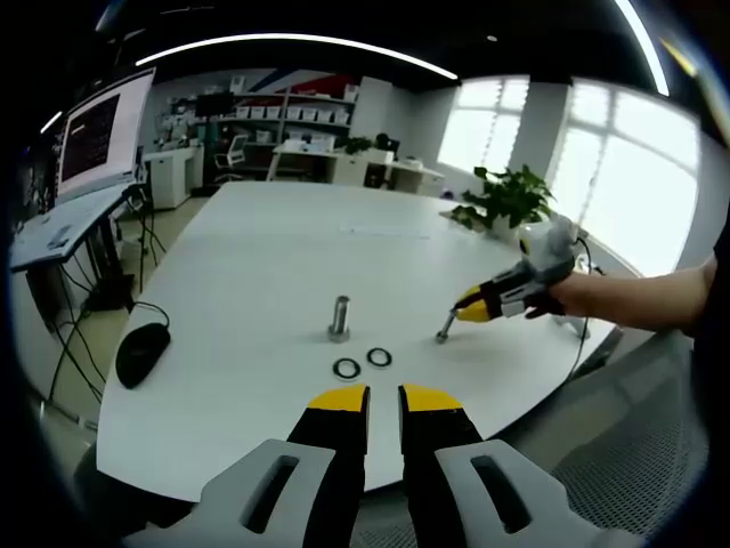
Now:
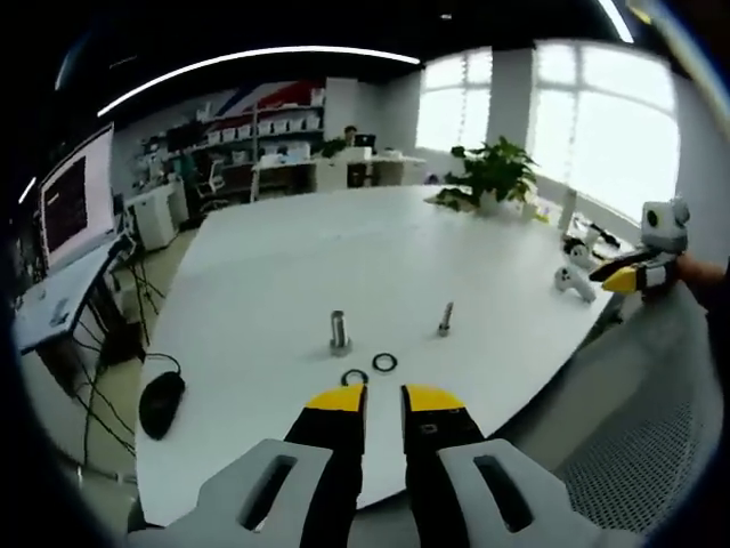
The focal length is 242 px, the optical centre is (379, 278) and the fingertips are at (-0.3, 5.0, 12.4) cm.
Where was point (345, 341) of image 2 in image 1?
[344, 329]
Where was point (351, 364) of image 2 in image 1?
[345, 353]
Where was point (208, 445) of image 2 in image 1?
[183, 405]
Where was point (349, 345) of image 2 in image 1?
[347, 333]
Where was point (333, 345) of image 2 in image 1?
[331, 331]
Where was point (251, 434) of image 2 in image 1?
[232, 403]
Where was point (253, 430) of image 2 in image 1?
[237, 399]
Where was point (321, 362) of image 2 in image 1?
[316, 345]
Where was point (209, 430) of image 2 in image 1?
[187, 390]
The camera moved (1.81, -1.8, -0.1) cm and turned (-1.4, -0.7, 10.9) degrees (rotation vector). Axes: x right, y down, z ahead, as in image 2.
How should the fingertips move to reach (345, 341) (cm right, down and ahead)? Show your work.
Match in image 1: (344, 329)
Lens distortion: too large to triangulate
Estimated depth ≈ 32.6 cm
Right of the camera ≈ -4.9 cm
Down from the camera ≈ 8.9 cm
From the fingertips = (right, down, depth) - fingertips = (-4.9, 8.9, 32.6) - (-0.3, 5.0, 12.4) = (-4.6, 3.9, 20.2) cm
Would the fingertips close on that exact spot? no
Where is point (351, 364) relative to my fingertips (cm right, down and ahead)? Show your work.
Match in image 1: (345, 353)
Lens distortion: too large to triangulate
Estimated depth ≈ 31.6 cm
Right of the camera ≈ -3.9 cm
Down from the camera ≈ 11.9 cm
From the fingertips = (right, down, depth) - fingertips = (-3.9, 11.9, 31.6) - (-0.3, 5.0, 12.4) = (-3.6, 6.9, 19.2) cm
Would the fingertips close on that exact spot? no
